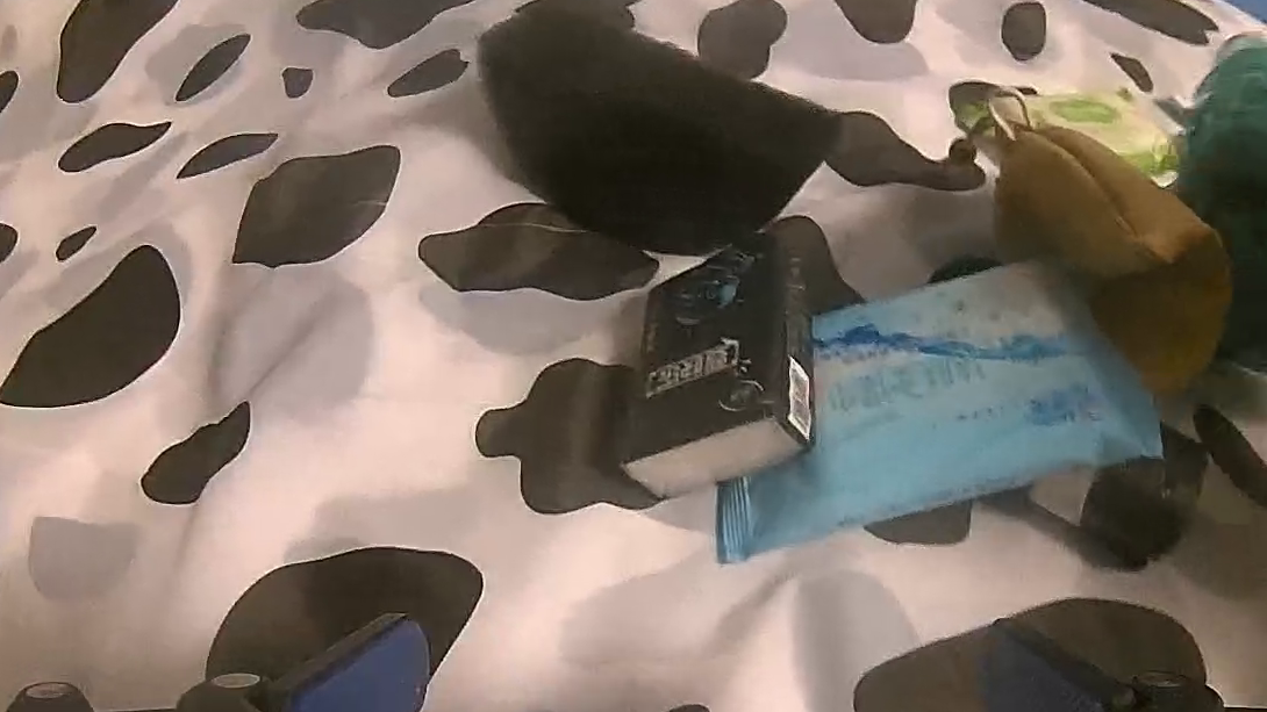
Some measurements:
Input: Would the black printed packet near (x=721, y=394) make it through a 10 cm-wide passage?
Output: Yep
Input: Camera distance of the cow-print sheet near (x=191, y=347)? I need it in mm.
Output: 266
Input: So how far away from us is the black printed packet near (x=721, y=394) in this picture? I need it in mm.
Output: 227
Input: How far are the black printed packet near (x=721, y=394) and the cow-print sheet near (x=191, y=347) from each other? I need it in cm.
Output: 19.0
